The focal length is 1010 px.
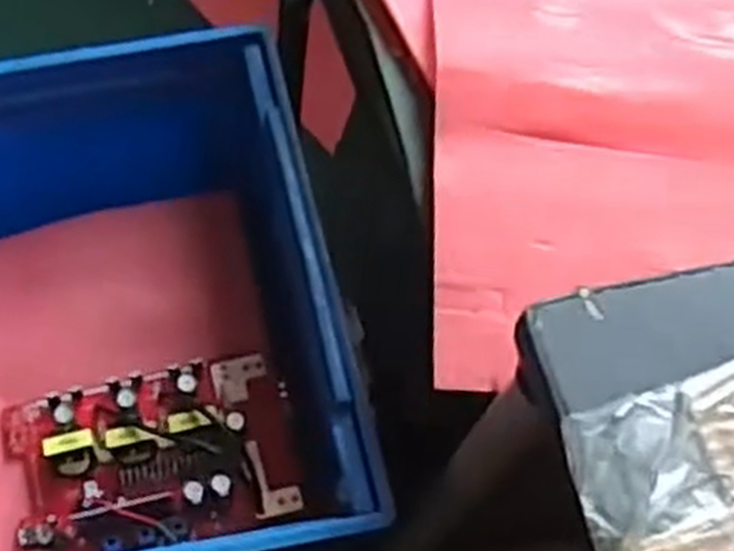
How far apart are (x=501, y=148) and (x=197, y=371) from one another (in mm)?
293

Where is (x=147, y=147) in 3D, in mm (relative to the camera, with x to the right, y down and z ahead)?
(-173, -100, 772)

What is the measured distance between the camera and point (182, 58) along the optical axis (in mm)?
721

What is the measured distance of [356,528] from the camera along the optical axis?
0.576m

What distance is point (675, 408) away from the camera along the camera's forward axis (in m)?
0.414

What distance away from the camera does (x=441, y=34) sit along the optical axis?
585 millimetres

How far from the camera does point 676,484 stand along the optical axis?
15.71 inches

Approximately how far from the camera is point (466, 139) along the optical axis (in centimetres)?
56.7

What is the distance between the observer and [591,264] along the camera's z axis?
54.8 cm

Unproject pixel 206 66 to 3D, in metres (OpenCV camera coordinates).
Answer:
(-0.119, -0.153, 0.728)

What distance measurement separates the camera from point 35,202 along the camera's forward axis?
798 millimetres

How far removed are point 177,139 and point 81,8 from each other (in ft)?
2.425

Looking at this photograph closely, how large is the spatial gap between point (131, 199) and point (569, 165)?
1.248 feet

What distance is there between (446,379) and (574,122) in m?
0.157

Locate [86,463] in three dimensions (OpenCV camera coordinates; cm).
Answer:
(-20.1, 13.4, 69.9)

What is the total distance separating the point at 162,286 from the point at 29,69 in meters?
0.193

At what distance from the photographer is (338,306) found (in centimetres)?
63.0
